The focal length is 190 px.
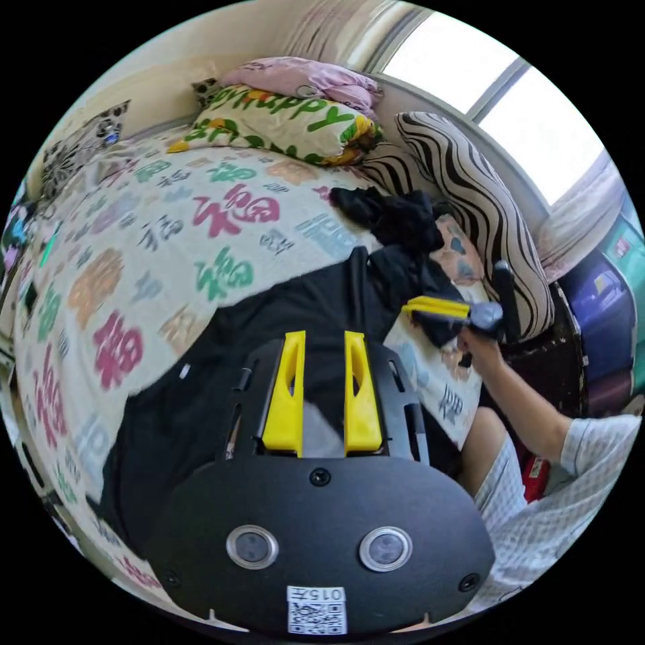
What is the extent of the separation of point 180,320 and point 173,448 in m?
0.217

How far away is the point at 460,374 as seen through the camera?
1.500 feet

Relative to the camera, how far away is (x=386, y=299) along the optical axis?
16.86 inches

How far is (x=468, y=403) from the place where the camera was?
1.433ft

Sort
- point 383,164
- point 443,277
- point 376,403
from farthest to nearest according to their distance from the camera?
point 383,164 > point 443,277 > point 376,403

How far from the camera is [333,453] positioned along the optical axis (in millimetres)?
289

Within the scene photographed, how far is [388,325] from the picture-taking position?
41.7cm

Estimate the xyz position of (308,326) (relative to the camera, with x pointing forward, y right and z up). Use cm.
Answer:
(33.7, -3.0, 0.7)

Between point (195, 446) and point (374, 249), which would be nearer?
point (195, 446)

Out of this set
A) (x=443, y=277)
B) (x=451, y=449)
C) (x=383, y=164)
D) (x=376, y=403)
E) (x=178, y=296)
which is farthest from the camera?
(x=383, y=164)

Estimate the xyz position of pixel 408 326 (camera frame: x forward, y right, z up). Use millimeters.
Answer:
(440, 203, 8)

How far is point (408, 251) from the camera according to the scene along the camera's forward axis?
48.4 cm

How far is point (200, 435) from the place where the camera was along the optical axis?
0.229 m

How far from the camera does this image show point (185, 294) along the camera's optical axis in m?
0.294

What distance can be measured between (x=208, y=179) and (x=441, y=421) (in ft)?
3.149

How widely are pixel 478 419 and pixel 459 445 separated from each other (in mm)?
113

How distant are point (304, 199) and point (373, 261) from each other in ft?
0.966

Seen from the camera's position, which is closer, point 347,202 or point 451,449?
point 451,449

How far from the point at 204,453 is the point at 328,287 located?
1.254ft

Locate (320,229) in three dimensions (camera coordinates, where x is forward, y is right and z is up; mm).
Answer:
(458, -12, 264)

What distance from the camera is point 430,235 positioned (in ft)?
1.573

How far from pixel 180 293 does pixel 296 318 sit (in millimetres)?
231

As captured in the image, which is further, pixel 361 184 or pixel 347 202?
pixel 361 184
